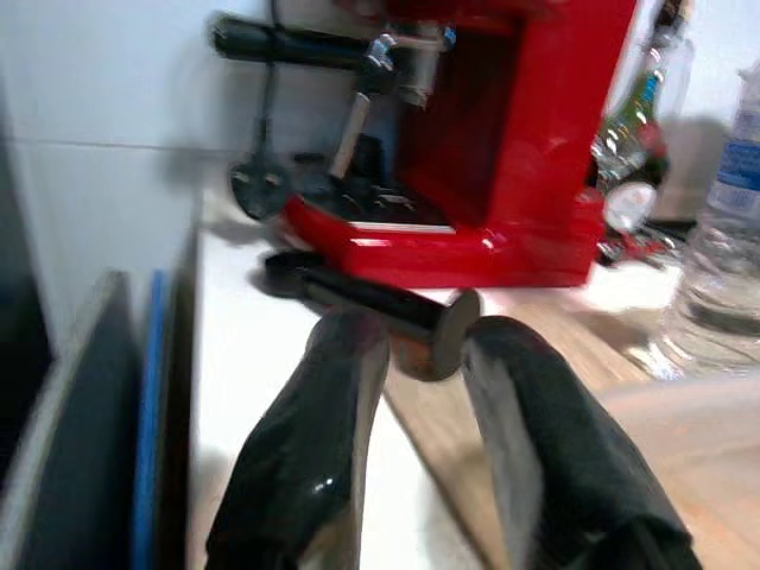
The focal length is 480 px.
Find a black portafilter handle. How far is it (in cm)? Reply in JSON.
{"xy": [239, 38], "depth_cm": 32.7}
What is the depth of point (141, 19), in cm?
39.8
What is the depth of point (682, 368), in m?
0.26
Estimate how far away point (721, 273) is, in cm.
24.0
